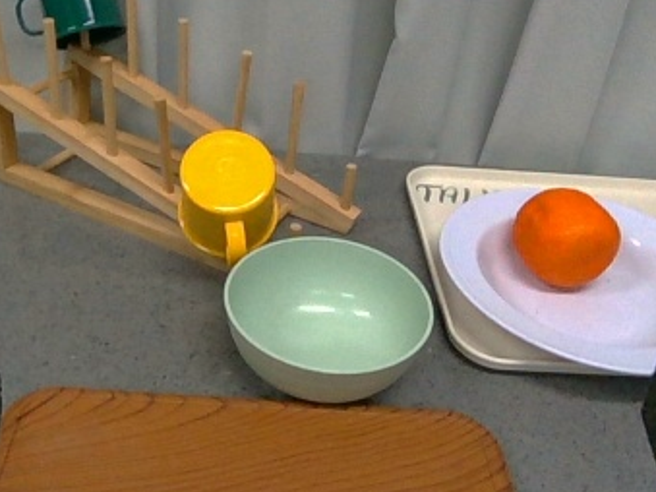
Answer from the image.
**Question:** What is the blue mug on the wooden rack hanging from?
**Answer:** There is no blue mug on the rack; the mugs there are yellow and dark green, and they sit on wooden pegs.

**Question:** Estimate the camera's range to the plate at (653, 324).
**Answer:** 624mm

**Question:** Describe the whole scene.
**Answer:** A wooden peg rack with a yellow mug and a dark green mug stands on a grey speckled surface in front of a grey curtain. A pale green bowl sits in the middle, with part of a brown wooden board in front of it. On the right, an orange fruit rests on a pale plate that sits on a cream tray with lettering.

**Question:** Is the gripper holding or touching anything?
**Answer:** No, the gripper does not appear to be holding or touching anything in view.

